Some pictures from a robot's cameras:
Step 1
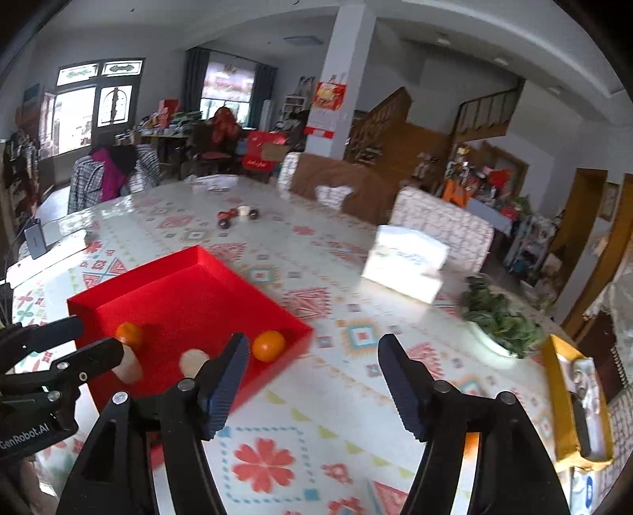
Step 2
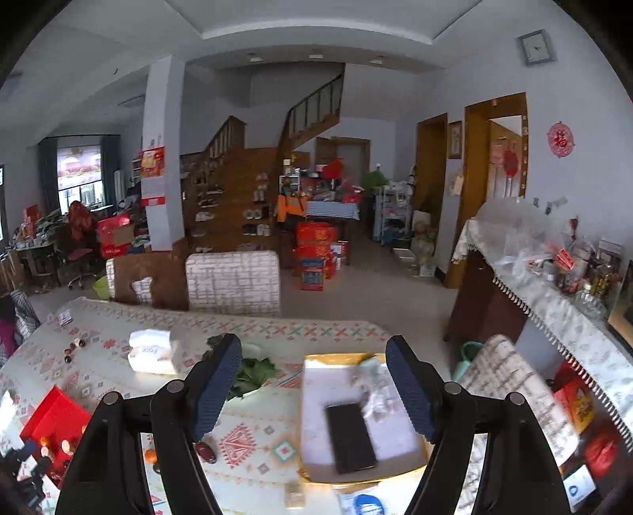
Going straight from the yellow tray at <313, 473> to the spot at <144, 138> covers 310.5 cm.
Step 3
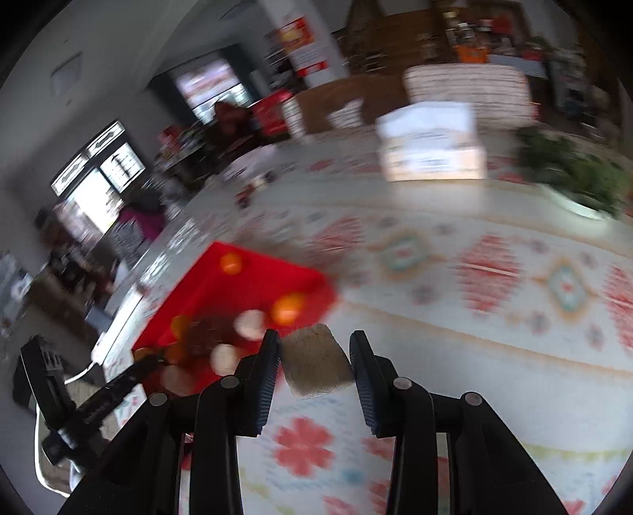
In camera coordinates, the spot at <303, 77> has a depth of 194.1 cm.
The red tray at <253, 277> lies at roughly 31.2 cm from the camera.
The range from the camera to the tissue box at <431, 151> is 25.6 cm.
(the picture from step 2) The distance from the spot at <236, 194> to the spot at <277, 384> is 356.7 cm.
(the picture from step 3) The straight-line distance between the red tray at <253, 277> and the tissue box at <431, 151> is 28.7 cm.
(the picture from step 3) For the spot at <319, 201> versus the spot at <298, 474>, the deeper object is the spot at <319, 201>.
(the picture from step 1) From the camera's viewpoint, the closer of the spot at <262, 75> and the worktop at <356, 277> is the worktop at <356, 277>.
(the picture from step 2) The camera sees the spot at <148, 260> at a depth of 91.8 cm.
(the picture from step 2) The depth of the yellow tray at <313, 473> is 31.5 cm.
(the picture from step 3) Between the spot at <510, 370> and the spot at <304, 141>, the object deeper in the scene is the spot at <304, 141>.
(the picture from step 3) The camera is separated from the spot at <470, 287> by 18.4 cm.
